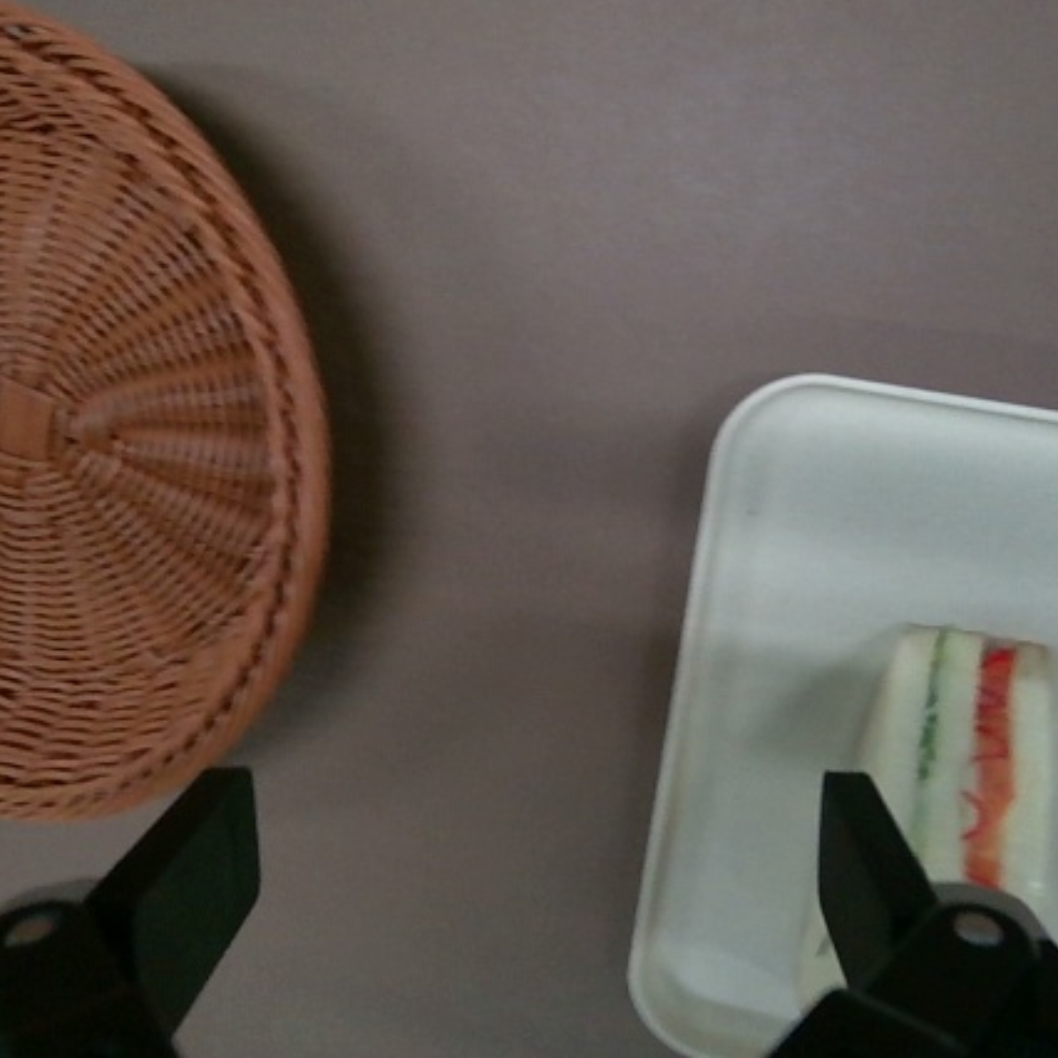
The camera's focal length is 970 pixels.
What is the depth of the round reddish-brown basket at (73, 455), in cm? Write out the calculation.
Physical size ≈ 27.1 cm
Edge pixels: (72, 33), (72, 815)
Size in the image = 815 − 33 = 782 px
Depth = focal length × physical size ÷ size in the image = 970 × 27.1 ÷ 782 = 33.6 cm
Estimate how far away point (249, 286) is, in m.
0.296
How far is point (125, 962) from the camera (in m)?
0.111
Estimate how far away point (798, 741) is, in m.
0.347
